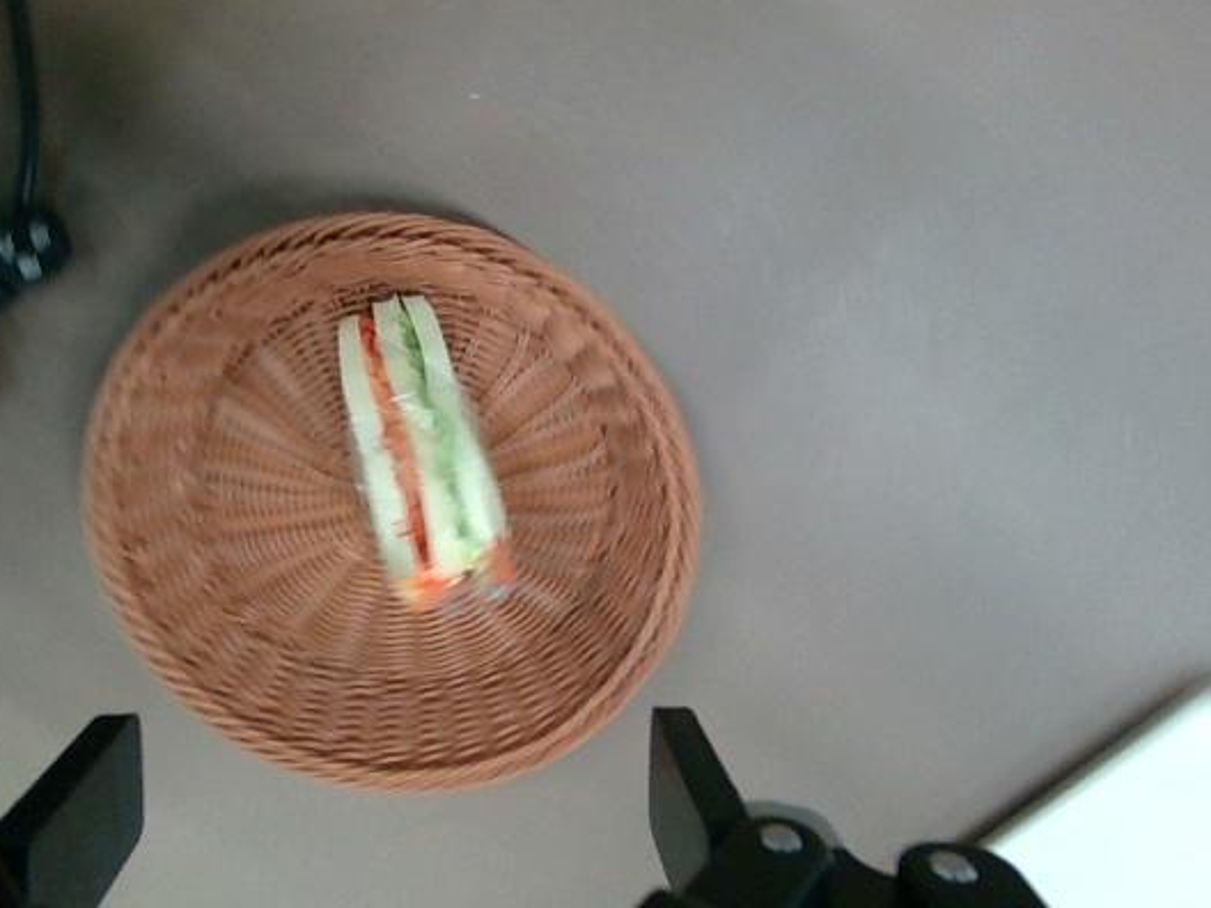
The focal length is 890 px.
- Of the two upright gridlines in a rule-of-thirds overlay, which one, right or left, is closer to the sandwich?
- Left.
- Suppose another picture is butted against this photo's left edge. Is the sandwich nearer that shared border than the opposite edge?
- Yes.
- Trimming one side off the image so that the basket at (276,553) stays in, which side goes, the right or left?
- Right.
